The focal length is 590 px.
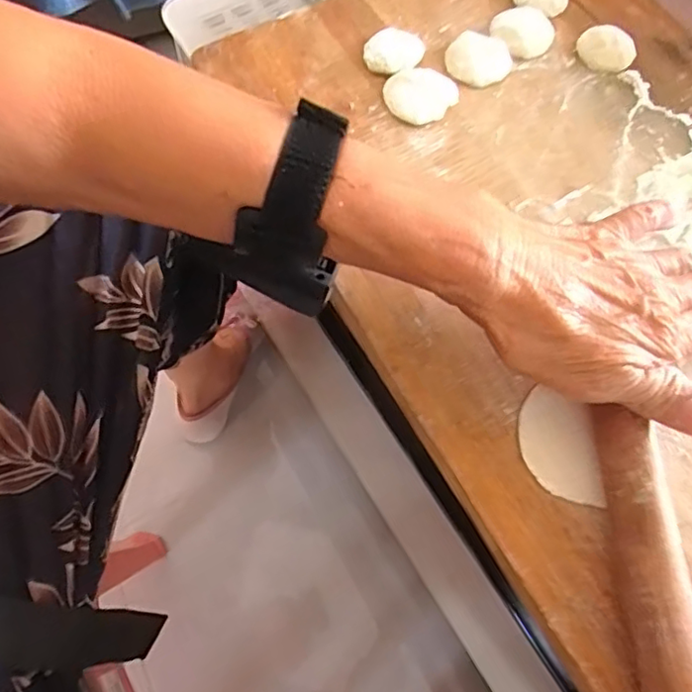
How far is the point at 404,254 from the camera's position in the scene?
0.751ft

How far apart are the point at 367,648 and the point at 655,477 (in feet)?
1.682

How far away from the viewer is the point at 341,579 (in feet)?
2.303

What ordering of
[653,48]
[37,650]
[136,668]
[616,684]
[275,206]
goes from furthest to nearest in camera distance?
[136,668] > [653,48] > [37,650] > [616,684] > [275,206]

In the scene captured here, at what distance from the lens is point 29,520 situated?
12.37 inches

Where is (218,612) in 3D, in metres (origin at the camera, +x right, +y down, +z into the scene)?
(-0.148, 0.309, 0.685)

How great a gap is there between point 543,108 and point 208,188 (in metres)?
0.246

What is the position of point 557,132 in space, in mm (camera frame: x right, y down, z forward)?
(129, -130, 361)

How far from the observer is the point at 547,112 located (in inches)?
14.47

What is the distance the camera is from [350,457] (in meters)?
0.735

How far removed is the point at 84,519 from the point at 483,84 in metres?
0.349

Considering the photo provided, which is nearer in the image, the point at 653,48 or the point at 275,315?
the point at 653,48

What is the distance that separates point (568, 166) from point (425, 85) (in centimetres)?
10.0

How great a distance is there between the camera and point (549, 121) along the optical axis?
1.195 ft

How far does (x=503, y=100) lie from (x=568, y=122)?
4.2cm

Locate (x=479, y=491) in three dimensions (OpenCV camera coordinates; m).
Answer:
(0.063, 0.068, 0.277)

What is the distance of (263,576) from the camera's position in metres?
0.704

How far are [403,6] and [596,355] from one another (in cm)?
28.4

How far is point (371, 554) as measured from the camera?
706 mm

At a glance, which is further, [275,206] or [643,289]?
[643,289]

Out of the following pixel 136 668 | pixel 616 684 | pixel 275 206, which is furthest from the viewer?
pixel 136 668

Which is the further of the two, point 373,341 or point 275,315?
point 275,315

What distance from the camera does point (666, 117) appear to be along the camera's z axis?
36.9cm
